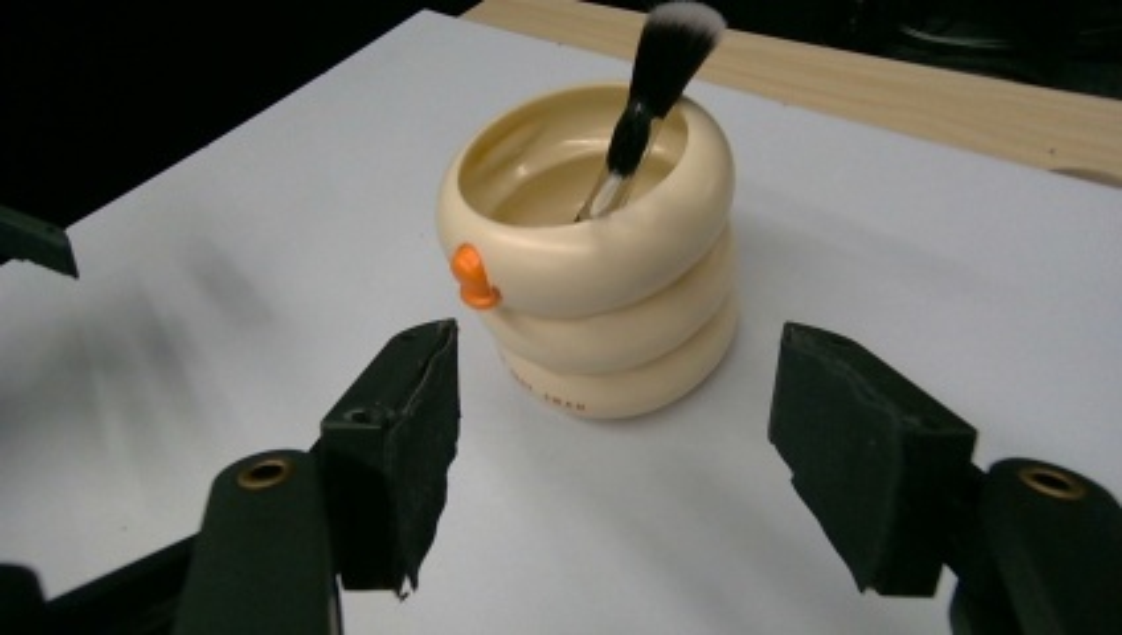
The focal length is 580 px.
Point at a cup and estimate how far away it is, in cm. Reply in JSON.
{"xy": [602, 295], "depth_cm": 17.3}
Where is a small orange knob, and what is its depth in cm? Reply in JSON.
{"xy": [477, 292], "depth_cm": 18.1}
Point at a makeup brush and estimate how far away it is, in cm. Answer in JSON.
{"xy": [684, 27], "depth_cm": 17.3}
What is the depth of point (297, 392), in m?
0.291
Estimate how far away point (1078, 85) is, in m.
1.258
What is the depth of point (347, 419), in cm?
7.0
